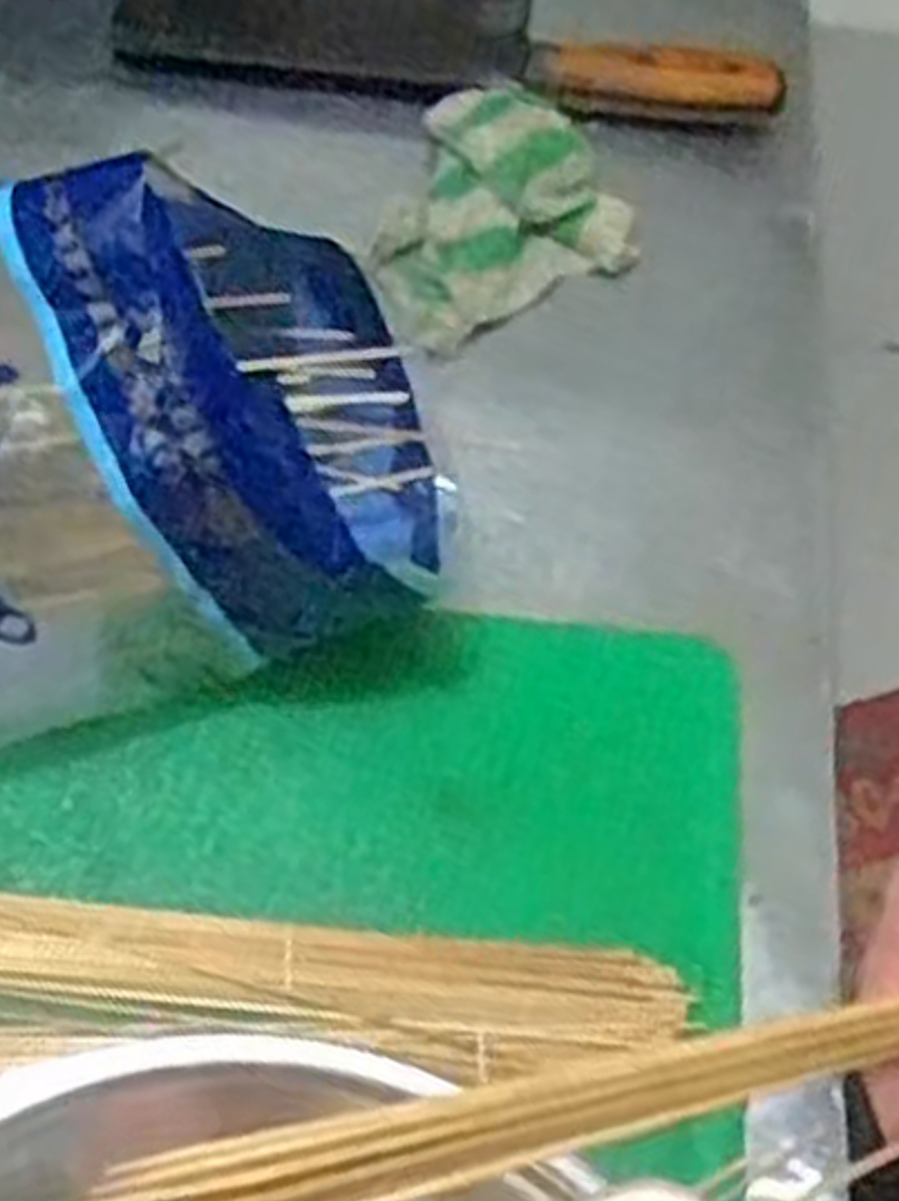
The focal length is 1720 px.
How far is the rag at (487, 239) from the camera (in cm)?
75.5
